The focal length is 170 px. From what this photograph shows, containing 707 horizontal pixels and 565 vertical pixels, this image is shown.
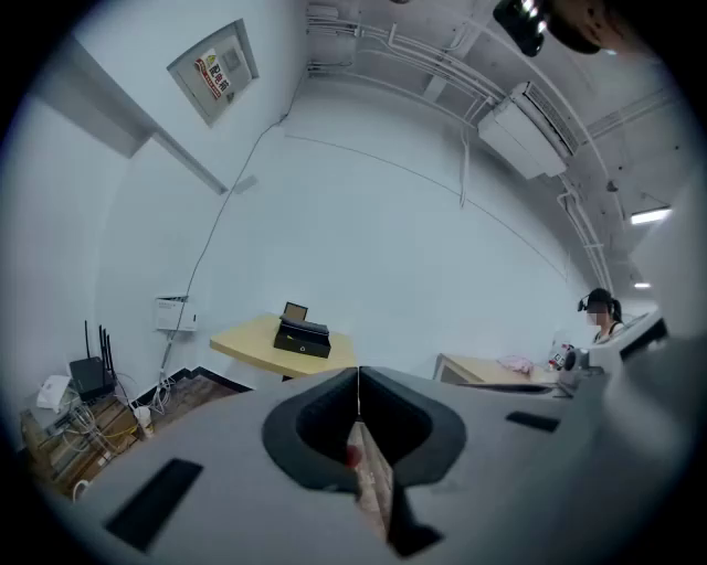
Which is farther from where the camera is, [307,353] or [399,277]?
[399,277]

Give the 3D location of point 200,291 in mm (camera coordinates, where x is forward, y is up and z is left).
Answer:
(971, -71, 1134)

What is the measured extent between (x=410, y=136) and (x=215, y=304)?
2.18 m

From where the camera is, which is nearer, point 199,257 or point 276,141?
point 199,257

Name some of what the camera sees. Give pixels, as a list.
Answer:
- person (602, 316)

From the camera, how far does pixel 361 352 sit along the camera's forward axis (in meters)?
1.14

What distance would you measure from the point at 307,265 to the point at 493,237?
1731 mm

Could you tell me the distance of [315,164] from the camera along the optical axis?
1111 mm

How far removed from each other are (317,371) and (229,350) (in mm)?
324

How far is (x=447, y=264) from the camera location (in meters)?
1.25

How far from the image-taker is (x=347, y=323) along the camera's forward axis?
3.715 ft

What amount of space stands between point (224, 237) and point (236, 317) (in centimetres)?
58.3

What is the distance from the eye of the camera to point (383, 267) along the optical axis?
3.842 ft

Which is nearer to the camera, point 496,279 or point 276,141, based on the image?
point 276,141

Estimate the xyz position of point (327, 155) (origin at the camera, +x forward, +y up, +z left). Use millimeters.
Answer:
(1124, 1011, 213)

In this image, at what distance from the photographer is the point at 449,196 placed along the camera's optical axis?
1269 millimetres

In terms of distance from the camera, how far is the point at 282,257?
1075 millimetres

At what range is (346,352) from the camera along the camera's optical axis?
80.0 cm
